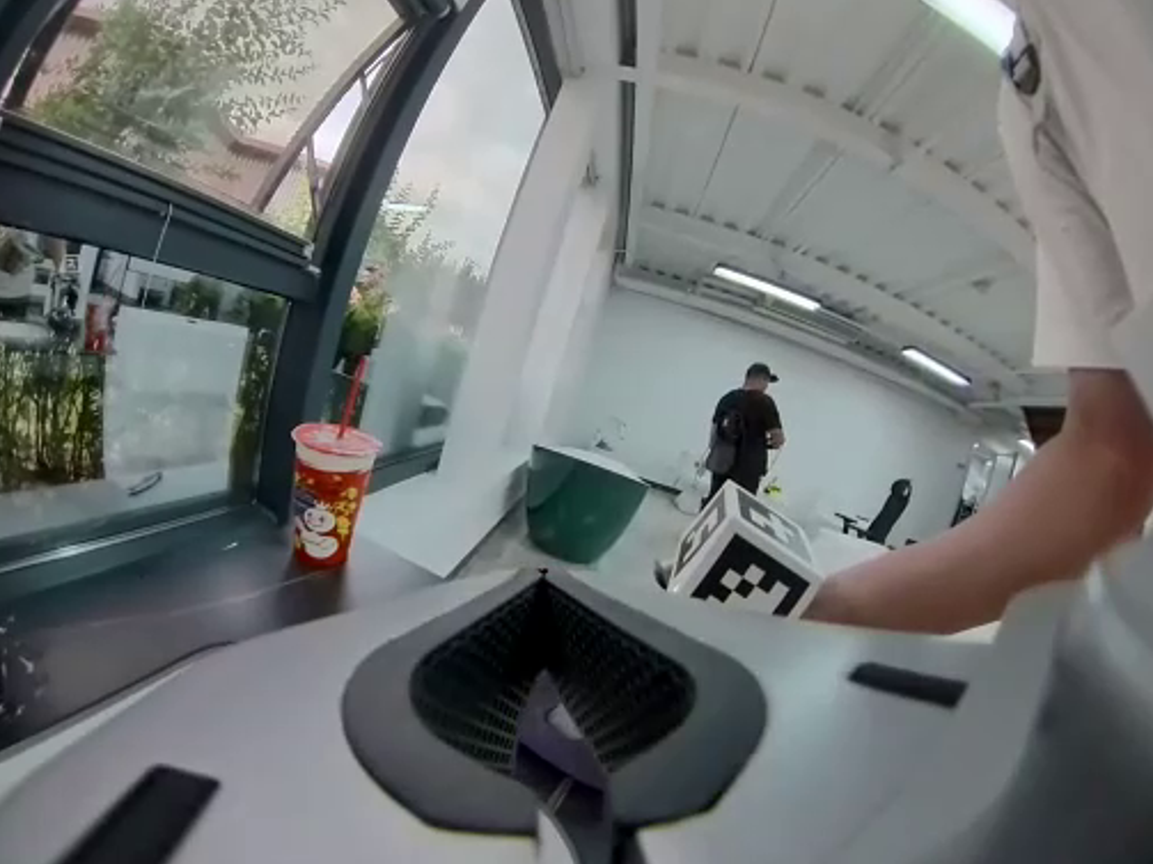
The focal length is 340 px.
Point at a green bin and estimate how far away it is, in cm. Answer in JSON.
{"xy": [583, 500], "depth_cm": 190.6}
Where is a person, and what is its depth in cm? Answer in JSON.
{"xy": [743, 434], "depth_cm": 232.3}
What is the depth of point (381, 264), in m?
1.078
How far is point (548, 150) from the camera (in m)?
1.400
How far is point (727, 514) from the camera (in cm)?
16.6
